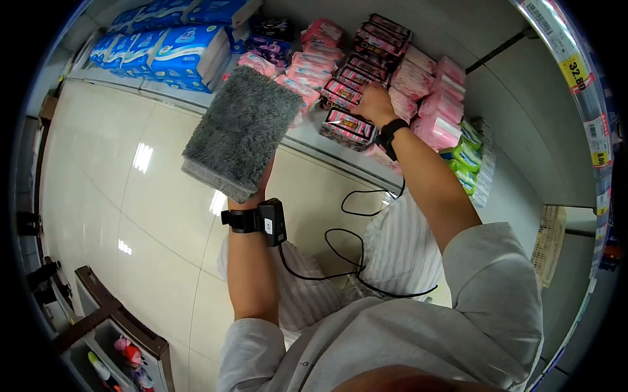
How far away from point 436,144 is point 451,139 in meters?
0.048

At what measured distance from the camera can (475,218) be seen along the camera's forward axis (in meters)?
0.246

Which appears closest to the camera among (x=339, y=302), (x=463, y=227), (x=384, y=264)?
(x=463, y=227)

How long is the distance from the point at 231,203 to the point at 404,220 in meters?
0.329

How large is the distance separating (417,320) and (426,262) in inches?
7.61

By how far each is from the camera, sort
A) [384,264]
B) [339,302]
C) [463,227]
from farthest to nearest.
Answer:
[339,302]
[384,264]
[463,227]

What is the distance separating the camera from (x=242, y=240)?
292 mm

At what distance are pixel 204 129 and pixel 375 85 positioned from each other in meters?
0.374

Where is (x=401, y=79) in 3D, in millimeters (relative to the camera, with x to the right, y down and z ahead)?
(209, -306, 432)

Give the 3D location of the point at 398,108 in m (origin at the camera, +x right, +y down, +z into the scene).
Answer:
(0.218, -0.249, 0.507)

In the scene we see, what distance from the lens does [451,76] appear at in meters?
0.406

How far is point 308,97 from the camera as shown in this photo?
0.495 m

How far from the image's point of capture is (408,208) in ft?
1.270

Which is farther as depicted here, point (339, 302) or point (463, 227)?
point (339, 302)

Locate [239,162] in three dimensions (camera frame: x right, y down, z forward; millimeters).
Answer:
(-112, -45, 253)

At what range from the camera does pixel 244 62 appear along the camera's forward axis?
0.490 meters

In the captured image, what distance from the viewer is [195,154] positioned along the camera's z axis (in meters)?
0.232

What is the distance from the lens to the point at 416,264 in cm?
37.6

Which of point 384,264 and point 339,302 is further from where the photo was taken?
point 339,302

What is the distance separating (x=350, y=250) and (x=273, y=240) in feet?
1.747

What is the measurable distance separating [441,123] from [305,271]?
46.9 cm

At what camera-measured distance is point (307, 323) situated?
39.5cm
